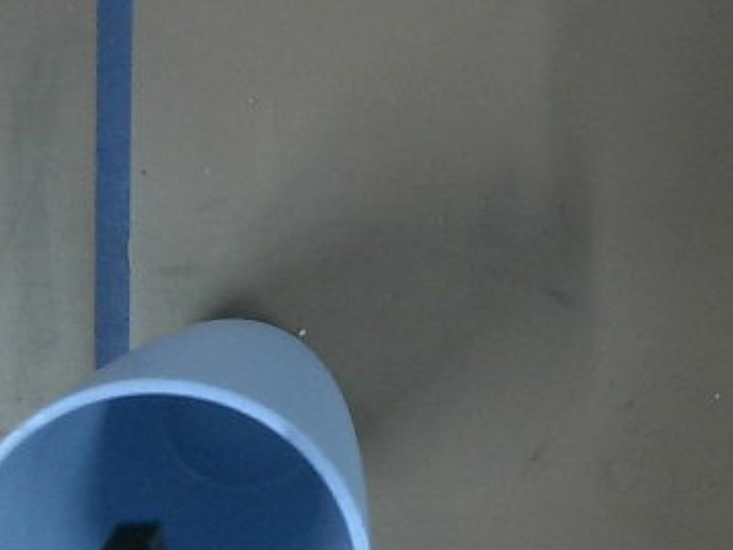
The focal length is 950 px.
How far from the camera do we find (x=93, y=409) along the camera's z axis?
246mm

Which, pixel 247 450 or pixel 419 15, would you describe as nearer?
pixel 419 15

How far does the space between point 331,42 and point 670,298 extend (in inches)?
4.79

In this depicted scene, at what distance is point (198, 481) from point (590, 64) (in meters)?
0.164

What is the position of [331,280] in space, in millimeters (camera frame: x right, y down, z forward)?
(-10, 1, 275)

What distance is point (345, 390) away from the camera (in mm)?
281

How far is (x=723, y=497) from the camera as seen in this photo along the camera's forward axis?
28.4 cm

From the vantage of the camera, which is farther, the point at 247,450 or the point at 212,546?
the point at 247,450

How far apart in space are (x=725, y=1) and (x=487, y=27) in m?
0.067

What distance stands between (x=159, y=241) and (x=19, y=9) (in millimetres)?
76

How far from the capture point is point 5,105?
0.268m

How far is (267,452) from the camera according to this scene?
0.928ft

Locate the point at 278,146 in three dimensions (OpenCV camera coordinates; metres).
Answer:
(-0.025, -0.037, 0.268)

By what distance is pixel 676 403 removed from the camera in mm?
279

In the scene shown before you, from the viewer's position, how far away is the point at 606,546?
0.287 meters

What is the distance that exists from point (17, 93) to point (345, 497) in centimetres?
16.0

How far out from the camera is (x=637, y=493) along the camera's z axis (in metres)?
0.284

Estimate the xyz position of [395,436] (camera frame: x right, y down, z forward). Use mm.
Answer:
(9, 47, 283)

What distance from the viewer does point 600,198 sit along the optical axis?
0.268 m

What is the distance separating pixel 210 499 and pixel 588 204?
0.137m

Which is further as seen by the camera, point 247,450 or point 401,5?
point 247,450
